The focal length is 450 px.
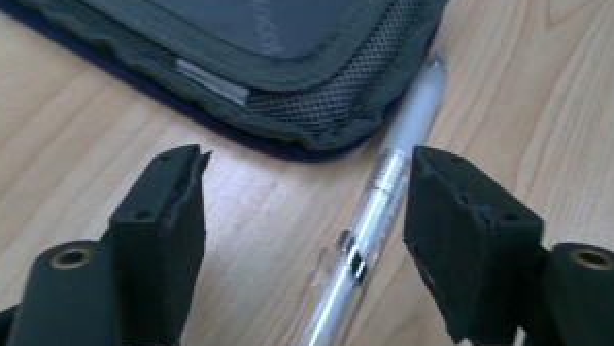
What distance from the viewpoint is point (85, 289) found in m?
0.061

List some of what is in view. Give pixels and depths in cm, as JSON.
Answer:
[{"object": "pen", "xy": [357, 281], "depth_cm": 11.9}]

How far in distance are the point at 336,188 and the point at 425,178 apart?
0.047 meters

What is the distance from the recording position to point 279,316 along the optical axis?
118 mm

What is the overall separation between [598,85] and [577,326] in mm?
153

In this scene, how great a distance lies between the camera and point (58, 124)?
136 mm

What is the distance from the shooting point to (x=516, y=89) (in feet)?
0.570

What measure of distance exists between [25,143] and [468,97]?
0.151 metres

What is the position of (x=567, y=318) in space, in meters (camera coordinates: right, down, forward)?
(0.036, 0.020, 0.064)

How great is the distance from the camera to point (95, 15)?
14.3cm

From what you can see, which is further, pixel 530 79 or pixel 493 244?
pixel 530 79

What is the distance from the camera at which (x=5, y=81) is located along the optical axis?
5.52 inches

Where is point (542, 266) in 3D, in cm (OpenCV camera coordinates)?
(3.9, 1.6, 7.6)

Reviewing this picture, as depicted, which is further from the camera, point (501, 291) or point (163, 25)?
point (163, 25)

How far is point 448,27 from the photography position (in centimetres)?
18.5

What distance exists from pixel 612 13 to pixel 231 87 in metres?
0.175

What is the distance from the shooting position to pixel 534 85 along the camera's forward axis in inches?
6.93

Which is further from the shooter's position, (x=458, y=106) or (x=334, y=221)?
(x=458, y=106)
